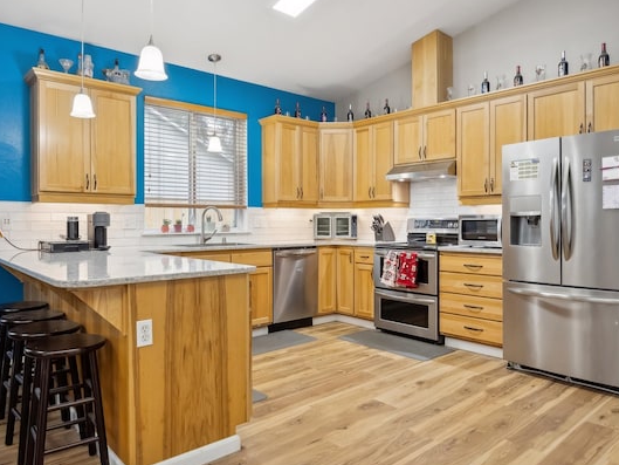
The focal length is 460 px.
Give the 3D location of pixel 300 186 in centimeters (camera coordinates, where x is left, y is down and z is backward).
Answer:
(11, -55, -550)

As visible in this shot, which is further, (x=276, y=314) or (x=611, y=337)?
(x=276, y=314)

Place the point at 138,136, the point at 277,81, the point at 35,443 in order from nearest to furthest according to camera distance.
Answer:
1. the point at 35,443
2. the point at 138,136
3. the point at 277,81

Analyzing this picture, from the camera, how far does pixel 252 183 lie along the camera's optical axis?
5.45 metres

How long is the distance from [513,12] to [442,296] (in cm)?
298

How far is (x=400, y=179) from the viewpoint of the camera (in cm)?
509

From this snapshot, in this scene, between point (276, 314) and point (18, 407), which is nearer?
point (18, 407)

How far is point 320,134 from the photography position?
5.66 meters

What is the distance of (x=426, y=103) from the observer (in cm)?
496

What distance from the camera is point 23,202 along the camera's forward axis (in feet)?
12.8

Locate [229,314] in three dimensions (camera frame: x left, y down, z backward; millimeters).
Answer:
(414, 426, -2400)

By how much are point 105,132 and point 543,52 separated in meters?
4.19

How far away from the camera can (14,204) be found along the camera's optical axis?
3870mm

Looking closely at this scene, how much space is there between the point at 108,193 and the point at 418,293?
9.95 feet

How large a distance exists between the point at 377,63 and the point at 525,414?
414 centimetres

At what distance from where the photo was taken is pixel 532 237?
11.6ft

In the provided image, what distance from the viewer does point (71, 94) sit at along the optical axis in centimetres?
387

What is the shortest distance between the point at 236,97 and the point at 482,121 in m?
2.72

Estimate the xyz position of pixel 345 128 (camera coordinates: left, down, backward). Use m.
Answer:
(-0.45, -1.29, -5.65)

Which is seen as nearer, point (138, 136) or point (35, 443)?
point (35, 443)

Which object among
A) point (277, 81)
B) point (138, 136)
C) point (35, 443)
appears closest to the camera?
point (35, 443)

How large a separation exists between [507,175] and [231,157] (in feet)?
10.1

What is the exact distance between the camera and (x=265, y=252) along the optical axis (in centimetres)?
484
